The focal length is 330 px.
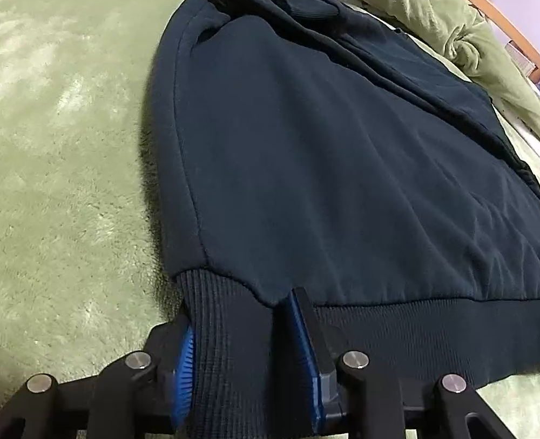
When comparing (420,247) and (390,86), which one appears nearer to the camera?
(420,247)

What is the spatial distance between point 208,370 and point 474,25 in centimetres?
93.3

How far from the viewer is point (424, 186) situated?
0.196 metres

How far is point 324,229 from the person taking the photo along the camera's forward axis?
14.5 cm

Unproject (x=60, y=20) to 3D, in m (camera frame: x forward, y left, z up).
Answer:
(0.193, 0.166, 0.161)

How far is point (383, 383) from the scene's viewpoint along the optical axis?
6.9cm

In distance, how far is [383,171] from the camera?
0.559 feet

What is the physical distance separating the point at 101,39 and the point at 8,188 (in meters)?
0.148

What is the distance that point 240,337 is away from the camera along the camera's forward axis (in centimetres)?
10.0

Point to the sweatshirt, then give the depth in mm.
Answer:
(332, 172), 162 mm

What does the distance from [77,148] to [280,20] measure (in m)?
0.227

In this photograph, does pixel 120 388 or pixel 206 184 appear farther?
pixel 206 184

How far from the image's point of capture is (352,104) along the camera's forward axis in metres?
0.225

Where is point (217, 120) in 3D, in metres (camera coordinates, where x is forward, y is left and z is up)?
(0.157, 0.025, 0.049)

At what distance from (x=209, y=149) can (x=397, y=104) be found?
22.8cm

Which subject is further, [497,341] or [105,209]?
[497,341]

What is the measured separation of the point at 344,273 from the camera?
138 mm

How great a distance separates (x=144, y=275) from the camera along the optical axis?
0.368 ft
